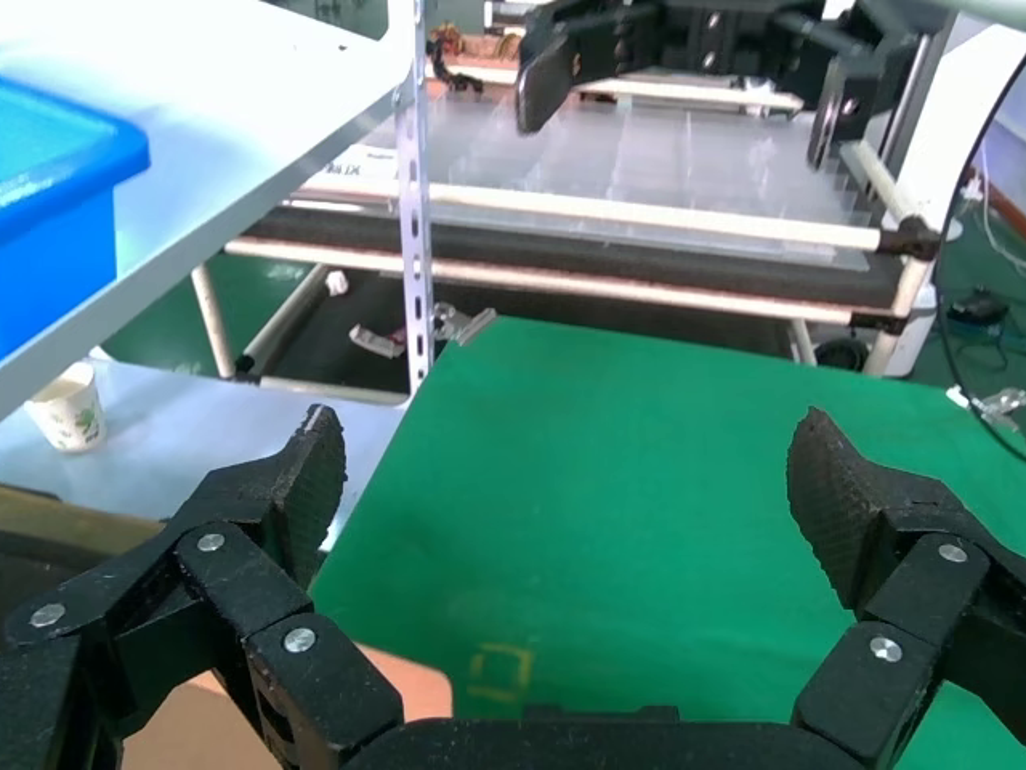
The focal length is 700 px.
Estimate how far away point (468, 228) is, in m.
1.06
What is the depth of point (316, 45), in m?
0.58
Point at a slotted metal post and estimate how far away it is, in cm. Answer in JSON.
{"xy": [409, 97], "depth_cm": 56.4}
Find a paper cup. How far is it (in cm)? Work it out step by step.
Location: (64, 413)
Endpoints: (44, 433), (96, 396)
Size in pixels = sqrt((96 - 44)^2 + (433 - 396)^2) = 64 px
Real size: about 6.5 cm
Distance from the camera = focal length * real size / size in pixels = 700 * 6.5 / 64 = 71.1 cm
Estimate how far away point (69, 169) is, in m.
0.24
